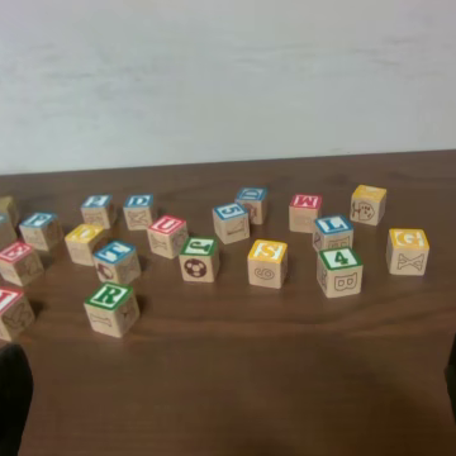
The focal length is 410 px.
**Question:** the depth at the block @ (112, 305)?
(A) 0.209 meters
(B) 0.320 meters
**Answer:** B

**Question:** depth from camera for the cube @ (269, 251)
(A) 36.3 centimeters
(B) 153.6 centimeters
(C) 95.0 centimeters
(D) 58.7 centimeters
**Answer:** A

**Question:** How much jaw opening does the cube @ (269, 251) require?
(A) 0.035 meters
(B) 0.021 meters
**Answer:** A

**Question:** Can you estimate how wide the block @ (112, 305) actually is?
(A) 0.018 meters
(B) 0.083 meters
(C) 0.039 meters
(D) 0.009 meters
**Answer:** C

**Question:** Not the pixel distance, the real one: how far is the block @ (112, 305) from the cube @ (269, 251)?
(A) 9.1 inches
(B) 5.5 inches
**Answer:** B

